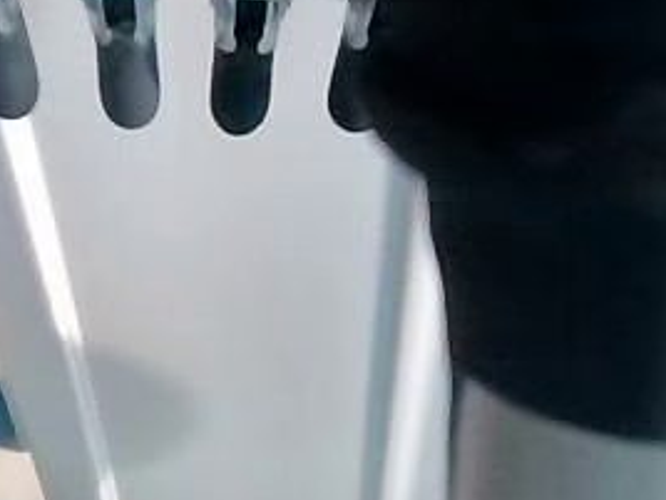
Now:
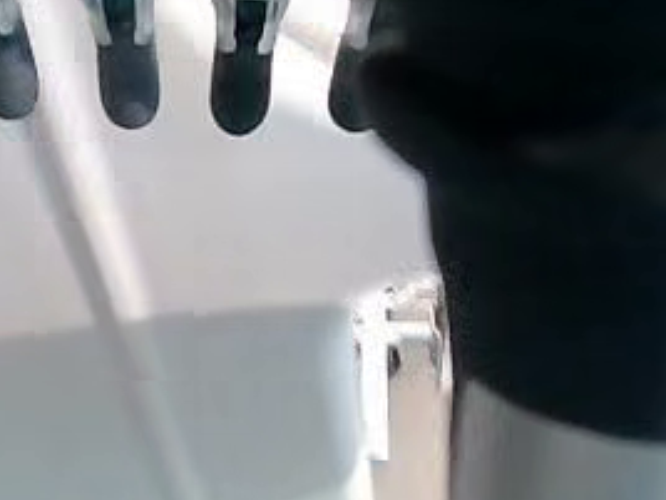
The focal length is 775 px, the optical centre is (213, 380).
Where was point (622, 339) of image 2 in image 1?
on the gripper
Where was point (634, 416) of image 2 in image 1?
on the gripper
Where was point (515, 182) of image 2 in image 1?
on the gripper
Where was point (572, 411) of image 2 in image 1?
on the gripper
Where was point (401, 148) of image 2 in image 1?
on the gripper
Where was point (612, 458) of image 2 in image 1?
on the gripper
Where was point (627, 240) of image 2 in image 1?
on the gripper
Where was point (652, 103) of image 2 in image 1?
on the gripper
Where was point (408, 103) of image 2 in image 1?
on the gripper
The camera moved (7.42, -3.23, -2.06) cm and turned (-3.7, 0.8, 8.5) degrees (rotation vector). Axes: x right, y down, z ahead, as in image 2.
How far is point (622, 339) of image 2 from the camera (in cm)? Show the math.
Same point in image 1: it moves with the camera, so can't triangulate
Depth ≈ 6.2 cm
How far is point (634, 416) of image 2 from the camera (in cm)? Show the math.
Same point in image 1: it moves with the camera, so can't triangulate
Depth ≈ 6.6 cm
